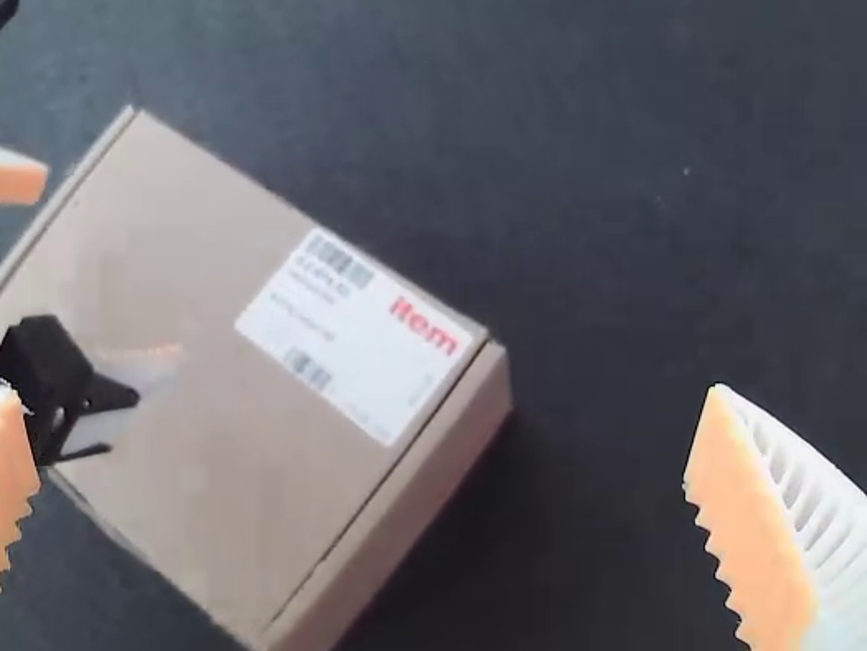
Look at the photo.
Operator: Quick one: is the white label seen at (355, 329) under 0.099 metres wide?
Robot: yep
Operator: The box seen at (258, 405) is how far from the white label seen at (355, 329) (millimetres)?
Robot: It comes to 40 millimetres.
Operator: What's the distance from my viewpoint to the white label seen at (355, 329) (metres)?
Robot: Its depth is about 0.292 metres.
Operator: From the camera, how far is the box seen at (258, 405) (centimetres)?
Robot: 28.8 centimetres from the camera.
